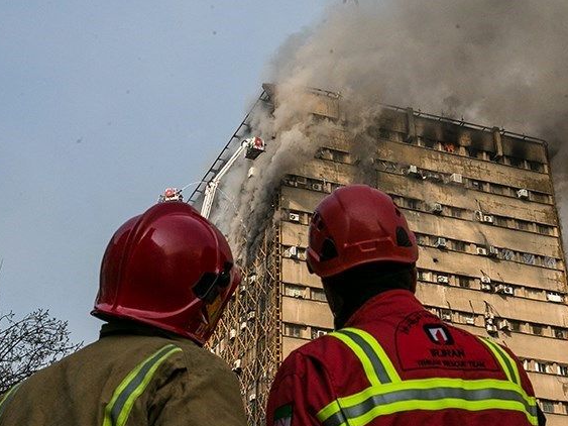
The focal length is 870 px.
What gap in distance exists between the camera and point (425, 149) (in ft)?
165

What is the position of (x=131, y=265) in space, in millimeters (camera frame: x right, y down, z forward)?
(-456, 159, 2630)

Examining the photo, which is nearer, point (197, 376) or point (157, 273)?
point (197, 376)

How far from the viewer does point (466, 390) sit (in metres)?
2.55

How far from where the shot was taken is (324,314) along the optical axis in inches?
1676

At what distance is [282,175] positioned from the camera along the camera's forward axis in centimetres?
4538

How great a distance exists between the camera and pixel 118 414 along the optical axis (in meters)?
2.10

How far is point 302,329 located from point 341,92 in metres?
15.2

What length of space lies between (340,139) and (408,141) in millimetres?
4321

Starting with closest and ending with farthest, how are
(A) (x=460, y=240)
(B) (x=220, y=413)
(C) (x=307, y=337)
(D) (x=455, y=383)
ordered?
(B) (x=220, y=413) → (D) (x=455, y=383) → (C) (x=307, y=337) → (A) (x=460, y=240)

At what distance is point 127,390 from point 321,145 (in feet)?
149

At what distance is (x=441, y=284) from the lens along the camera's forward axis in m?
46.0

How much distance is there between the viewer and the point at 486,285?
46.8 meters

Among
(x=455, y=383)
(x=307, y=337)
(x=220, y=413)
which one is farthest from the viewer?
(x=307, y=337)

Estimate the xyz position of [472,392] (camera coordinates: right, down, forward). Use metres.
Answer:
(0.56, 0.53, 2.57)

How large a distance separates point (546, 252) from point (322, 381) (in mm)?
50326

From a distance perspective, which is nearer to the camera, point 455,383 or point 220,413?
point 220,413

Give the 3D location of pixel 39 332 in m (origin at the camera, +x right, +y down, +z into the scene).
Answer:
(-5.14, 2.52, 18.55)

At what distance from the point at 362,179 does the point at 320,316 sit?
8.70 meters

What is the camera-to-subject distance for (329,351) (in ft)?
8.30

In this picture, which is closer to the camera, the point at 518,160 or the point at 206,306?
the point at 206,306

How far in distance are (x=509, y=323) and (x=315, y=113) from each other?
1556cm

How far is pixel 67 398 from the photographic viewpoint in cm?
223
